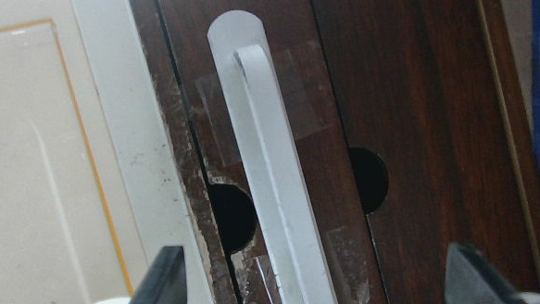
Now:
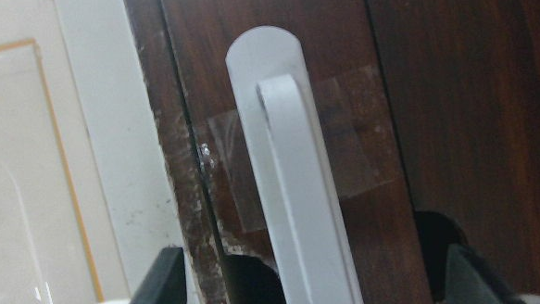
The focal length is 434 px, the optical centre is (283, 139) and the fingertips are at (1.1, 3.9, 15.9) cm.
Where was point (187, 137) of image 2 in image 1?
[179, 94]
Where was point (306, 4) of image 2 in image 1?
out of view
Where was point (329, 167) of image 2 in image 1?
[287, 115]
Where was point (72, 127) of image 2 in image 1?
[85, 88]
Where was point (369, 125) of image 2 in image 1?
[314, 84]
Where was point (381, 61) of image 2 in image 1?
[321, 37]
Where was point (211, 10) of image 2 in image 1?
out of view
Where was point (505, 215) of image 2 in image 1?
[412, 149]
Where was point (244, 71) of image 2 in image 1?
[222, 44]
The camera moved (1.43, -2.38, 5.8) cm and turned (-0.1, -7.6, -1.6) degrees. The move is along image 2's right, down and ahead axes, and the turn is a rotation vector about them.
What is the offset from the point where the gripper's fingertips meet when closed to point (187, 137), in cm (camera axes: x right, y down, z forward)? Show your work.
Match in image 1: (179, 94)
Lens distortion: small
Without the rotation = (179, 94) rotated by (0.1, 7.6, 1.6) degrees = (240, 92)
Parallax in x = 240 - 187 = 53 px
Pixels from centre = 240 - 283 = -43 px
Depth = (focal length * move right - pixels from centre * move ahead) / parallax = (434 * 1.43 - (-43) * 5.8) / 53 = (620.62 - (-249.4)) / 53 = 870.02 / 53 = 16.4 cm
Right of the camera = (x - centre x) * depth / focal length = (187 - 283) * 16.4 / 434 = -3.6 cm
Down from the camera = (y - centre y) * depth / focal length = (137 - 139) * 16.4 / 434 = -0.1 cm
From the fingertips = (right, down, depth) - fingertips = (-3.6, -0.1, 16.4) - (1.1, 3.9, 15.9) = (-4.7, -4.0, 0.5) cm
Between the fingers? no
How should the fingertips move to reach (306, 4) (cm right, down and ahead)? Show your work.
Match in image 1: out of view, so can't triangulate
Depth by eye ≈ 17.0 cm
Right of the camera = (x - centre x) * depth / focal length = (306 - 283) * 17.0 / 434 = 0.9 cm
Down from the camera = (y - centre y) * depth / focal length = (4 - 139) * 17.0 / 434 = -5.3 cm
From the fingertips = (right, down, depth) - fingertips = (0.9, -5.3, 17.0) - (1.1, 3.9, 15.9) = (-0.2, -9.2, 1.1) cm
Between the fingers? no
